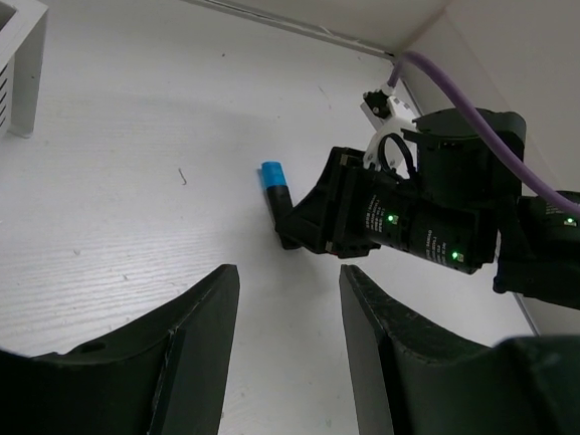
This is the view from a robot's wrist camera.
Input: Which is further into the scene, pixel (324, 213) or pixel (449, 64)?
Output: pixel (449, 64)
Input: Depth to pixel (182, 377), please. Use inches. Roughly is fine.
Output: around 3 in
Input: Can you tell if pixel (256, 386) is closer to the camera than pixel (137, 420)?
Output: nope
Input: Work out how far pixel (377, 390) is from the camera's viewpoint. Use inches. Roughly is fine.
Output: around 3 in
